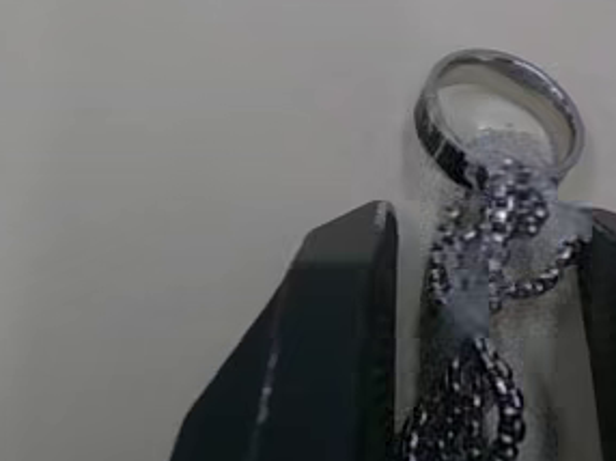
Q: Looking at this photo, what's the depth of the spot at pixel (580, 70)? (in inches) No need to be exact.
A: 4 inches or so.
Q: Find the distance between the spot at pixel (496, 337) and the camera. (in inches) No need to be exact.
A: I'd estimate 4 inches.
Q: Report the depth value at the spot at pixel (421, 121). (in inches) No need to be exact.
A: It's 4 inches away.
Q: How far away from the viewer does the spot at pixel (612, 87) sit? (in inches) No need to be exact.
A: Around 4 inches.
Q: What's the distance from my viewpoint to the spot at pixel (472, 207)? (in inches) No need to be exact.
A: 4 inches from the camera.
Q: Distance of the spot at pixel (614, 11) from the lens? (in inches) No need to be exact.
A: 5 inches, roughly.
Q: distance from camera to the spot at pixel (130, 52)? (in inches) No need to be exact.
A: I'd estimate 5 inches.
